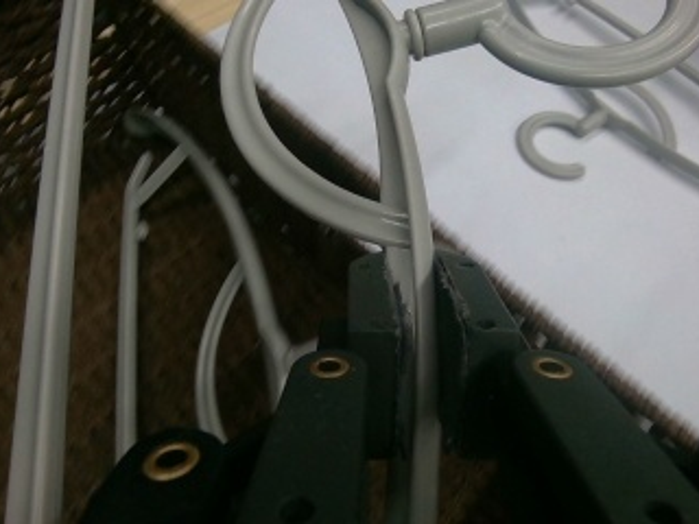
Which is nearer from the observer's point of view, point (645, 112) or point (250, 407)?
point (250, 407)

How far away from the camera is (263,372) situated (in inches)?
10.81

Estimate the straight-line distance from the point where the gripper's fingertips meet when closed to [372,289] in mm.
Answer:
26

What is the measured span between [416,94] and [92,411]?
323 mm

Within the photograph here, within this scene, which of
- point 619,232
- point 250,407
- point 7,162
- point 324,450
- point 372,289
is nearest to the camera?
point 324,450

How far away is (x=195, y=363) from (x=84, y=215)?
0.129m

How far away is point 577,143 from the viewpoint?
378mm

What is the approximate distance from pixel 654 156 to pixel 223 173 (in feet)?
1.109

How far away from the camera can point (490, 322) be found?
0.078 meters

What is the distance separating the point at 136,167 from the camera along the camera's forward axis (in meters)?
0.331

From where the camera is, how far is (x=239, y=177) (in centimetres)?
30.0

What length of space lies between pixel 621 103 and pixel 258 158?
41.2cm

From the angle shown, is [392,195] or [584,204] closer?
[392,195]

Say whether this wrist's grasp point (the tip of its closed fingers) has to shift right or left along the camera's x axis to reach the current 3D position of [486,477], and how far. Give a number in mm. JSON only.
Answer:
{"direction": "right", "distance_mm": 58}

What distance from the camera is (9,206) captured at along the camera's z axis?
0.314 metres

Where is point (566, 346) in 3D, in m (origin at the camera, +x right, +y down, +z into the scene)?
(0.077, 0.030, 0.164)

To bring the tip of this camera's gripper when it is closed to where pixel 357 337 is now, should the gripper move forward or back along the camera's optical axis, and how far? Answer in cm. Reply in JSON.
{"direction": "back", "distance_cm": 3.6}

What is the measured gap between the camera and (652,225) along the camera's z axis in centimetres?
34.2

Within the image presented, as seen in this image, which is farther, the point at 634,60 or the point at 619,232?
the point at 619,232

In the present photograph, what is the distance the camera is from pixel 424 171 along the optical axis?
355 millimetres

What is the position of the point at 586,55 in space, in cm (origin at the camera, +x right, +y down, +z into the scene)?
(5.5, -4.8, 10.8)

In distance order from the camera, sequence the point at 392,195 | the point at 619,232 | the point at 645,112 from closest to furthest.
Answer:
1. the point at 392,195
2. the point at 619,232
3. the point at 645,112

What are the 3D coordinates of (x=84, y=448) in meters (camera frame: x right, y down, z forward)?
(-0.137, 0.097, 0.249)

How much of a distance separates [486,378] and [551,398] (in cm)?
1.4

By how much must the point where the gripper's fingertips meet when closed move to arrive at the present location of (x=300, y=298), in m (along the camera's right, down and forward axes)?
(-0.045, 0.015, 0.183)

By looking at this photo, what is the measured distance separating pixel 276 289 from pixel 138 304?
0.082m

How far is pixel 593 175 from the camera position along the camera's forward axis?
0.362 meters
